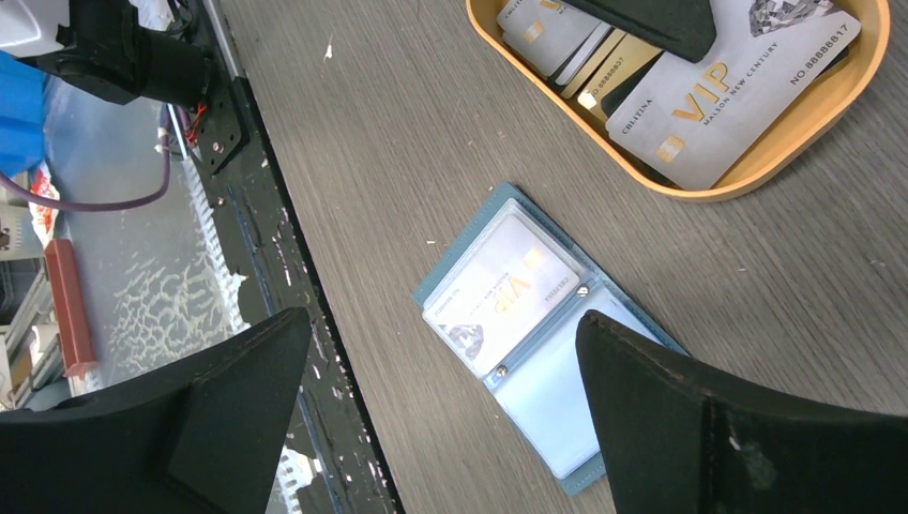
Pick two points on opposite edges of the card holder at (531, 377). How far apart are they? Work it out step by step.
True size: about 10.1 cm
Edges: (489, 392), (606, 274)
Apparent size = sqrt((606 - 489)^2 + (392 - 274)^2) = 166 px
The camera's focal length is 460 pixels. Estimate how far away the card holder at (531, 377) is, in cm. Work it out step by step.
Distance from the camera = focal length * true size / apparent size = 460 * 10.1 / 166 = 28.0 cm
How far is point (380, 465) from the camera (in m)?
0.350
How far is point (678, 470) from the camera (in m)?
0.084
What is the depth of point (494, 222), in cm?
27.4
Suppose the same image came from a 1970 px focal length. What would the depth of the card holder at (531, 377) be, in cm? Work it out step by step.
Distance from the camera = focal length * true size / apparent size = 1970 * 10.1 / 166 = 119.9 cm
